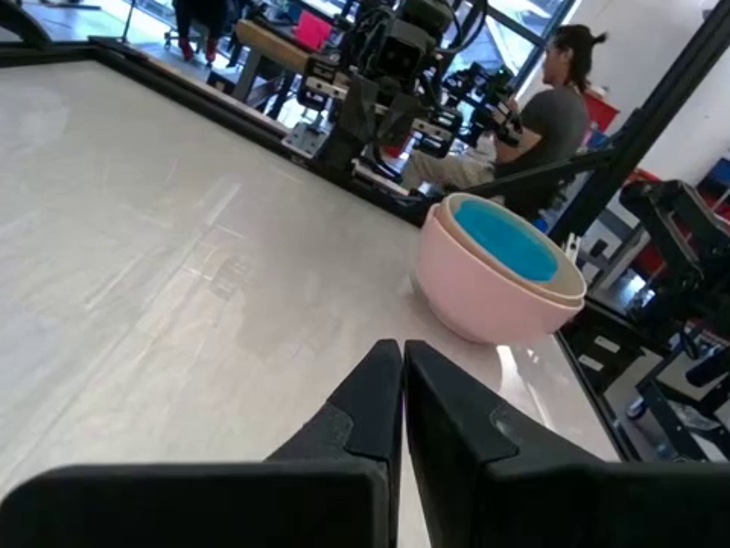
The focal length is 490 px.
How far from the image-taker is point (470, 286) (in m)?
0.47

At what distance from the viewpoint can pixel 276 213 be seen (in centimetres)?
57.3

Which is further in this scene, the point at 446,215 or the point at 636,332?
the point at 636,332

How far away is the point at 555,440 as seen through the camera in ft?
0.21

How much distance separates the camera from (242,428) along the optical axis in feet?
0.95

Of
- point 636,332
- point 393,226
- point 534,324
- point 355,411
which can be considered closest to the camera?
point 355,411

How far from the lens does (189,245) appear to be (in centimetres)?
42.3

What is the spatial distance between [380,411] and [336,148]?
2.297ft

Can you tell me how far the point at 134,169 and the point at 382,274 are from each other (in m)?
0.29

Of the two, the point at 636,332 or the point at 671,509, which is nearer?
the point at 671,509

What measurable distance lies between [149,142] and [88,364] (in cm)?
36.6

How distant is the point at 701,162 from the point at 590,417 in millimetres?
4849

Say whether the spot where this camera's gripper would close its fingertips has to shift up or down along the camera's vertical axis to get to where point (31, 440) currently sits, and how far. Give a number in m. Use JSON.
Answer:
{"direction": "down", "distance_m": 0.057}

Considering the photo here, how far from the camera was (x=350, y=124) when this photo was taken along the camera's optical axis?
1.916 feet

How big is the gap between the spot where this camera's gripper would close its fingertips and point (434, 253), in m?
0.39

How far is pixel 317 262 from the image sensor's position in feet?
1.72

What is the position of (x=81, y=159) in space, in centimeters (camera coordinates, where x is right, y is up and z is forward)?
(-26.5, 10.7, 45.2)

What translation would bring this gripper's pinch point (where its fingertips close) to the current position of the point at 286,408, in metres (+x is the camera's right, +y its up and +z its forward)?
(-0.060, -0.069, 0.213)

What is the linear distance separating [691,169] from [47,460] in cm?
529.2

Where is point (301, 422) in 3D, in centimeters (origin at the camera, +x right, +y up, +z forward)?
(-4.1, -9.6, 31.7)

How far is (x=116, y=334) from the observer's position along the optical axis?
30.1 centimetres

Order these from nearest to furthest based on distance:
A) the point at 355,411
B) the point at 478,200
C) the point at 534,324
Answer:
the point at 355,411
the point at 534,324
the point at 478,200

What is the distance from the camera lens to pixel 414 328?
1.677 feet

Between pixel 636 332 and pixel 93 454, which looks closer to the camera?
pixel 93 454

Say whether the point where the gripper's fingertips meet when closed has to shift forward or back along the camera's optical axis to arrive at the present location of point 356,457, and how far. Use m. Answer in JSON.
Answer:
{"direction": "back", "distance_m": 0.050}

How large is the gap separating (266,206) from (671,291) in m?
0.81

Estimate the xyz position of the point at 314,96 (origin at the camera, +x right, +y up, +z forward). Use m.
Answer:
(-0.060, 0.207, 0.575)
